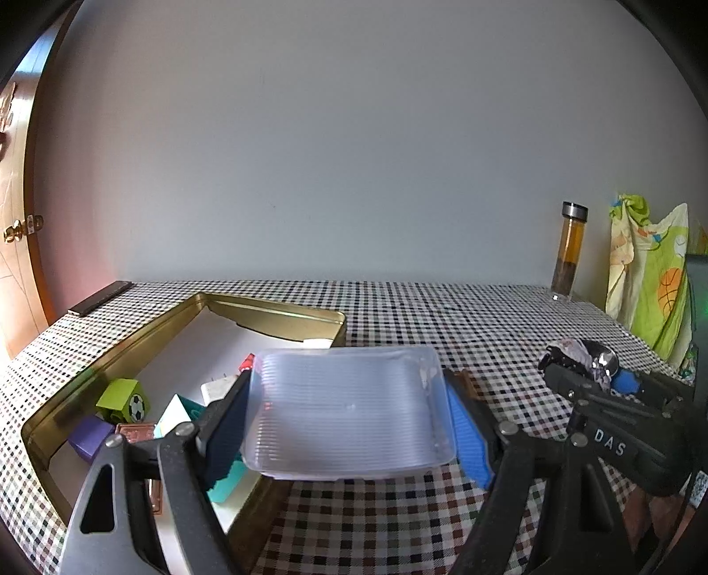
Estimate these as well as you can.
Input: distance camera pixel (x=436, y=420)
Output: It's about 8.8cm away.
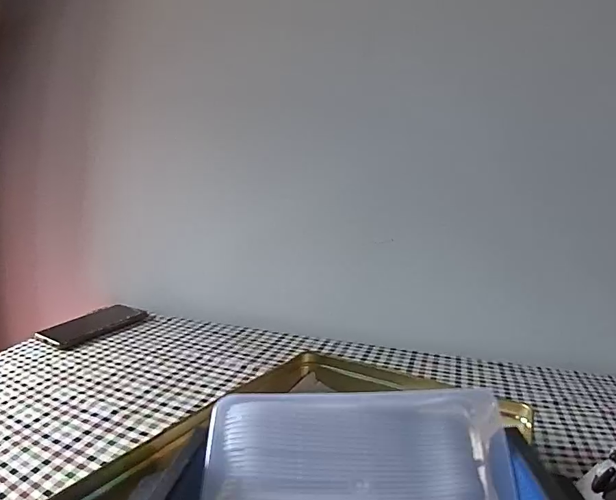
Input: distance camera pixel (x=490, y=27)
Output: It's about 45.4cm away.
